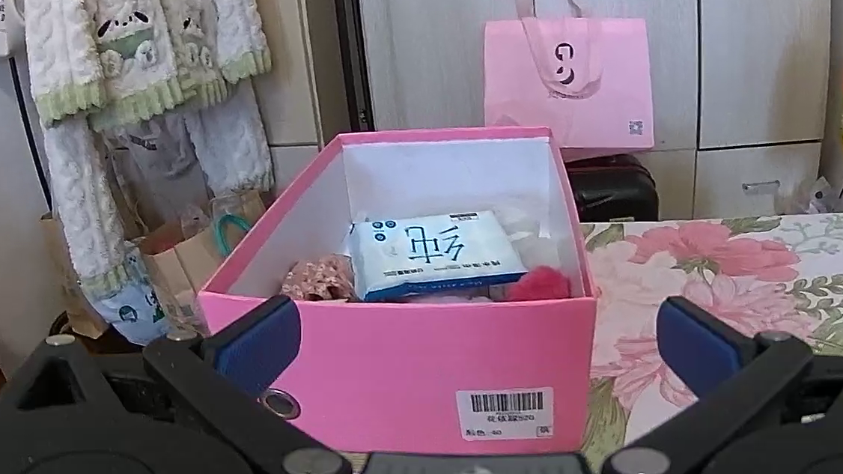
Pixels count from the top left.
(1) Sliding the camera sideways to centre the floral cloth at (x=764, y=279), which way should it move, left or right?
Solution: Right
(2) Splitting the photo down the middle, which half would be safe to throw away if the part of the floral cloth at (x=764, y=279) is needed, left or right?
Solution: Left
